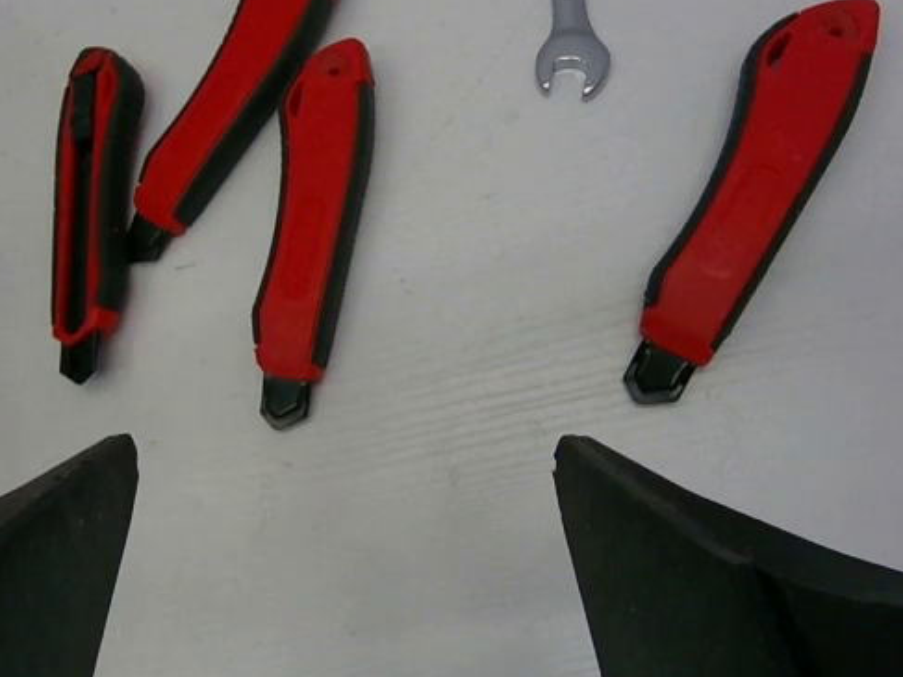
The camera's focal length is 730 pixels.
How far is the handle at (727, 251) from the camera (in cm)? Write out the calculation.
True size ≈ 15.3 cm
Edge pixels: (662, 401), (836, 2)
Size in pixels = √((836 - 662)² + (401 - 2)²) = 435 px
Depth = focal length × true size / size in pixels = 730 × 15.3 / 435 = 25.7 cm
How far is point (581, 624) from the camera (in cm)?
24.4
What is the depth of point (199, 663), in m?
0.272
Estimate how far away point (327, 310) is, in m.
0.281
